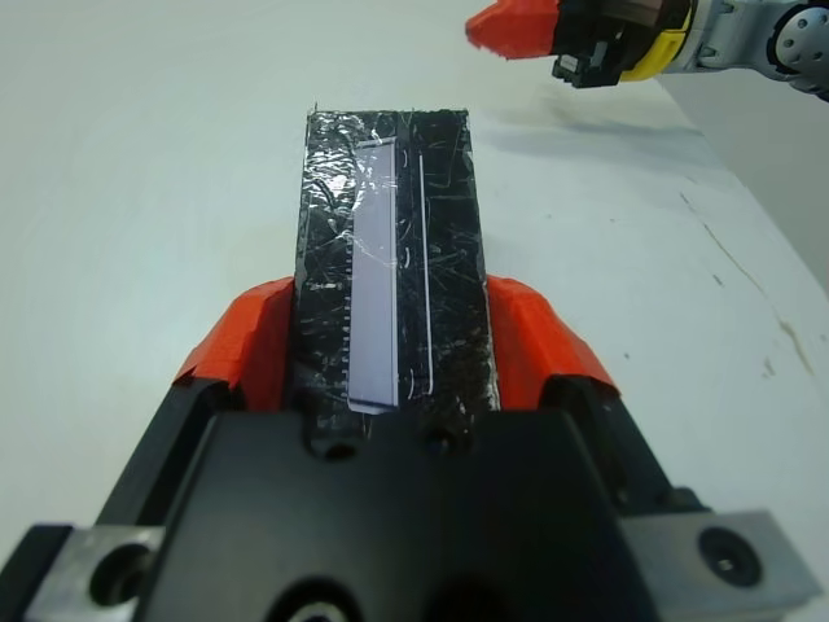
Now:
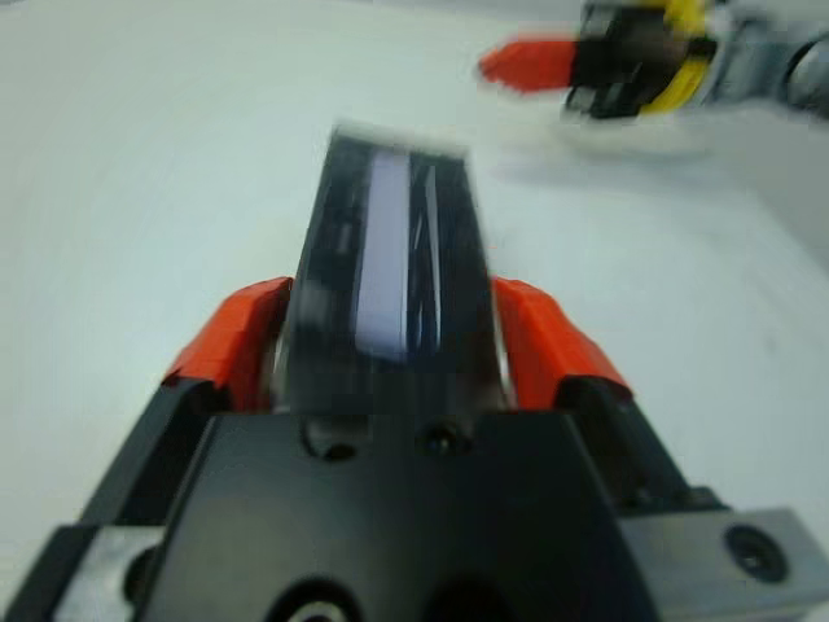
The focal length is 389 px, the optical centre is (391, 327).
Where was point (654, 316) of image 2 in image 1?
[623, 276]
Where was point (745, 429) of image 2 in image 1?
[696, 373]
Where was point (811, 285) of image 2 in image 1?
[771, 247]
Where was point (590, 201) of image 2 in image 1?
[570, 168]
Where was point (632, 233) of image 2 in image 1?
[608, 199]
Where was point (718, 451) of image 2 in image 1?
[671, 391]
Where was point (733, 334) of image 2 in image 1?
[693, 292]
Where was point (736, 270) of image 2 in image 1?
[701, 233]
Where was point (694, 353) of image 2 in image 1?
[657, 308]
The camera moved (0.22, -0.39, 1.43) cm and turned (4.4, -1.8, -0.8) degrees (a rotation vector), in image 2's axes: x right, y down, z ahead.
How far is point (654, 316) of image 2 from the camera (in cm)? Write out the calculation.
Match in image 1: (623, 276)
Lens distortion: small
Corrected for the turn = (623, 276) rotated by (-4.4, 1.8, 0.8) degrees = (639, 309)
Disparity in x = 639 - 654 = -15 px
Pixels from centre = 639 - 391 = 248 px
Depth = (focal length × move right - pixels from centre × move ahead) / disparity = (389 × 0.22 - 248 × 1.43) / (-15) = (85.58 - 354.64) / (-15) = -269.06 / (-15) = 17.9 cm
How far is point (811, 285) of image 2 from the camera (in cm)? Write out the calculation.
Match in image 1: (771, 247)
Lens distortion: too large to triangulate
Estimated depth ≈ 19.5 cm
